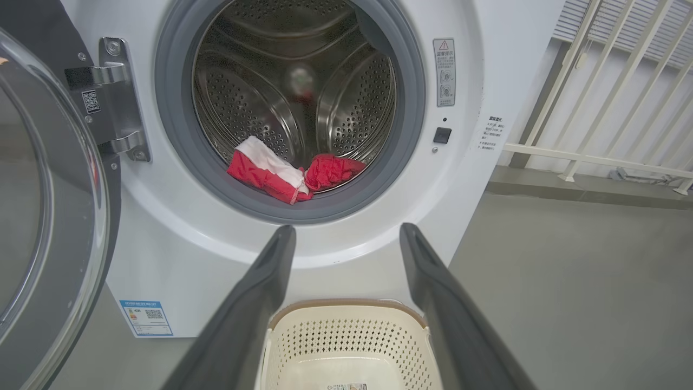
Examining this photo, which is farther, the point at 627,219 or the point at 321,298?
the point at 627,219

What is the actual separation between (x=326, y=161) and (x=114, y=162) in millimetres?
283

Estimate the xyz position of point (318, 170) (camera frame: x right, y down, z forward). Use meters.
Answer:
(-0.049, -0.035, 0.458)

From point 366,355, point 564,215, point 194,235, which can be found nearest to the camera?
point 194,235

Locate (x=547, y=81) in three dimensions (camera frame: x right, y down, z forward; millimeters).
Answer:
(948, -516, 1210)

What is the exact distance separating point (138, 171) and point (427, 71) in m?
0.392

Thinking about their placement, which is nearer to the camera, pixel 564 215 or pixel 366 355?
pixel 366 355

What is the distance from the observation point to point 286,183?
1.437ft

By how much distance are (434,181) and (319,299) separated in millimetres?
296

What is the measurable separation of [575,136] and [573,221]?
1.778 ft

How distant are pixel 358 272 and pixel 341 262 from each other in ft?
0.137

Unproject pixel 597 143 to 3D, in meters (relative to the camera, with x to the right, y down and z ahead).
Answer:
(1.391, -0.265, 1.411)

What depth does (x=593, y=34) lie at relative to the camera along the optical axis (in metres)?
1.130

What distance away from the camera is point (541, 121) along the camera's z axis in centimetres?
130.3

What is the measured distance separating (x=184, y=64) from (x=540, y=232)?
1250 mm

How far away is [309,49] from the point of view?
0.532 metres

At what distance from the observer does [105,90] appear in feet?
0.840

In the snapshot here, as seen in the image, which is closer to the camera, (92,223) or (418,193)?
(92,223)

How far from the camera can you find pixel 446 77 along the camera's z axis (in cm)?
33.3

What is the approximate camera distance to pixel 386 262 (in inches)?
18.23

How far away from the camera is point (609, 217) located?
1.232 meters

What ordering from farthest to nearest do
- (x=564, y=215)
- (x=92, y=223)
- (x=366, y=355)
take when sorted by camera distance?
(x=564, y=215) > (x=366, y=355) > (x=92, y=223)

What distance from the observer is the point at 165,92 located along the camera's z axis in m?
0.297
